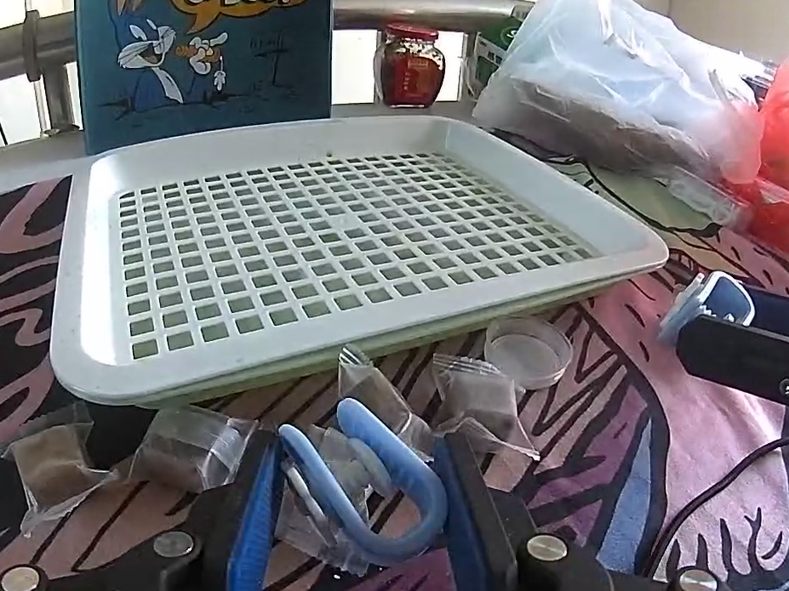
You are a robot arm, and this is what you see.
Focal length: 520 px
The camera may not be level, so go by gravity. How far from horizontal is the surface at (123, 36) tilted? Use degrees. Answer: 85
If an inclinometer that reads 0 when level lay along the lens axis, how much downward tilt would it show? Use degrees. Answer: 35
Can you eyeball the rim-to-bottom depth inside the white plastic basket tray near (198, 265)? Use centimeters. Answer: 2.7
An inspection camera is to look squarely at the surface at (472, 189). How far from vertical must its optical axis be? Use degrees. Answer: 1
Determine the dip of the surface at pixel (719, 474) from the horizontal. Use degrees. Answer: 0
